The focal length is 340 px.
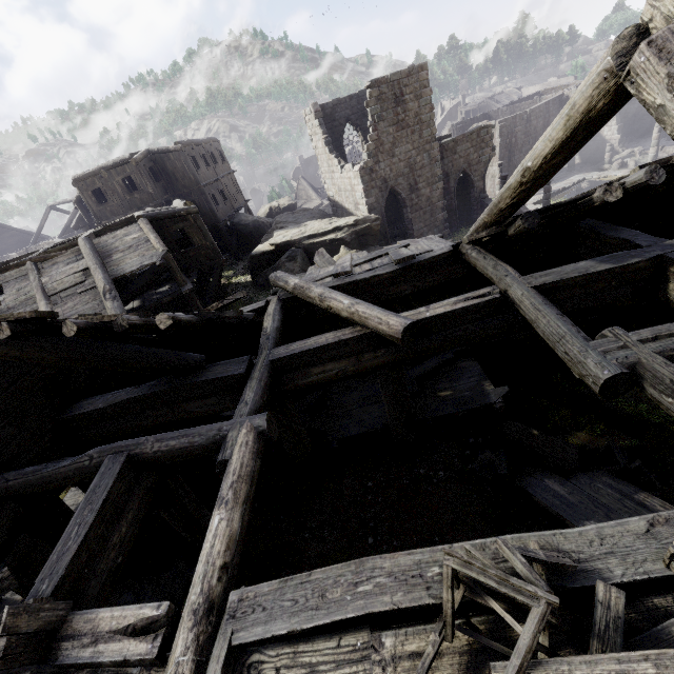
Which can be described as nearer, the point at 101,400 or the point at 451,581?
the point at 451,581

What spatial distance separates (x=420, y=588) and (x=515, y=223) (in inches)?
211

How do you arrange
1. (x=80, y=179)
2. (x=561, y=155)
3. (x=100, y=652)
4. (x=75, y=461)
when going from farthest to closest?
(x=80, y=179) > (x=75, y=461) > (x=561, y=155) > (x=100, y=652)

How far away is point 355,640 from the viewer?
99.0 inches

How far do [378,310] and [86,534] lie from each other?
16.2 feet

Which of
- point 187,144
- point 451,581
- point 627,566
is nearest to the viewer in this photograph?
point 451,581

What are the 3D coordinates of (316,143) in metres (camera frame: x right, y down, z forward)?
(-1.45, -13.60, 23.72)

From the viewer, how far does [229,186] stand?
98.4 feet

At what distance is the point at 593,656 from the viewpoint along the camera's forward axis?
5.63 ft

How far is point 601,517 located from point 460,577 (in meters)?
4.42

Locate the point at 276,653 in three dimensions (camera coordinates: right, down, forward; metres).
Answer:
(-0.46, 2.42, 2.58)

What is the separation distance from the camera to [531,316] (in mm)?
5051

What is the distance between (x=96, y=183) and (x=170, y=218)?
11268 millimetres

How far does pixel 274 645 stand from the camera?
262 centimetres

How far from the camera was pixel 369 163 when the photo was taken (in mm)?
20453

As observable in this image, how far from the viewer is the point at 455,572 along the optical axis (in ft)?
7.45

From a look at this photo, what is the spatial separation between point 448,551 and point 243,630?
1.83m

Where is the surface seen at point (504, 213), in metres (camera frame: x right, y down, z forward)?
(2.77, -2.04, 5.57)

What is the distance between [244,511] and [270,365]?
2.70 meters

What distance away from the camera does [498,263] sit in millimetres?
6363

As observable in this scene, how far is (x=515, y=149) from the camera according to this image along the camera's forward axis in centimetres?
3453

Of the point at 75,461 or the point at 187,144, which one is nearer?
the point at 75,461

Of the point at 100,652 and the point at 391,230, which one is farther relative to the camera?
the point at 391,230
